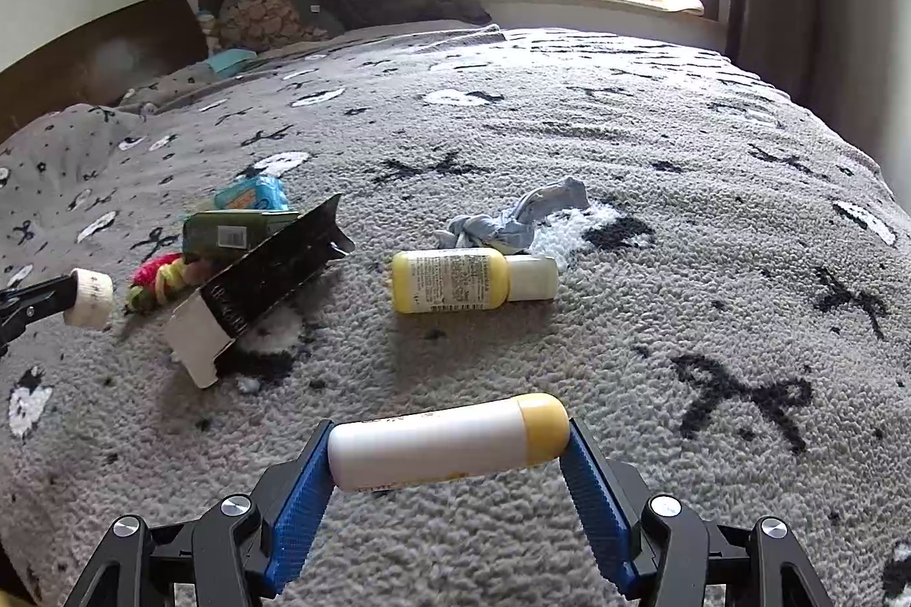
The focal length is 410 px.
If the camera's far clipping plane were pulled steadily inward, which of the lid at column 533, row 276 or the yellow cap at column 544, row 417 would get clipped first?
Answer: The lid
With pixel rows counted downward from the top edge, which has the smaller row number, the yellow cap at column 544, row 417 or the bottle at column 460, row 278?
Answer: The bottle
